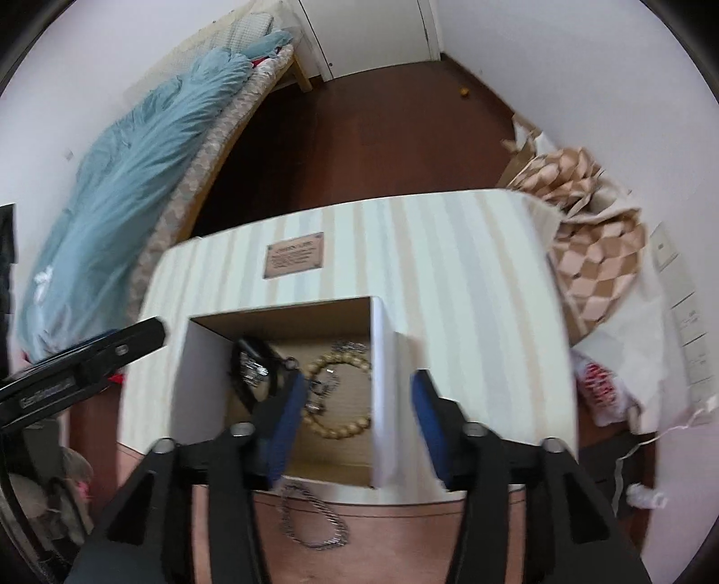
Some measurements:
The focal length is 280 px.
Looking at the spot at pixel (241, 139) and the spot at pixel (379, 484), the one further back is the spot at pixel (241, 139).
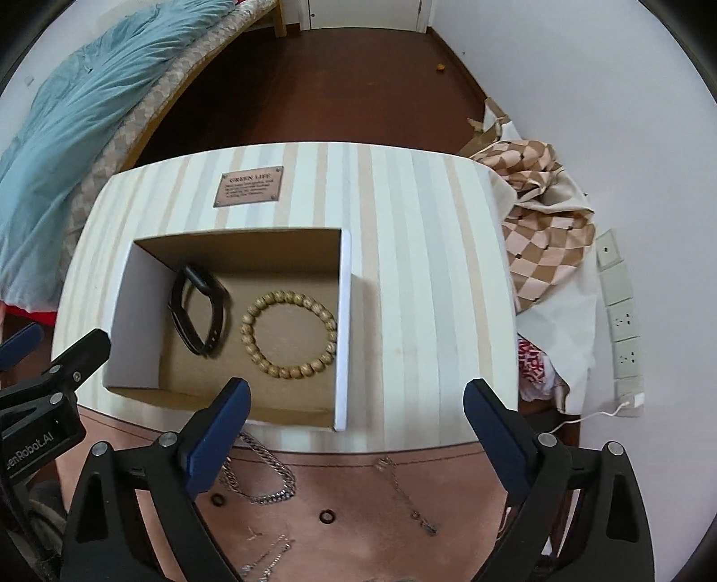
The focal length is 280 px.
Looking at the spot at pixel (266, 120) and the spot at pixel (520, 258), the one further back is the spot at pixel (266, 120).
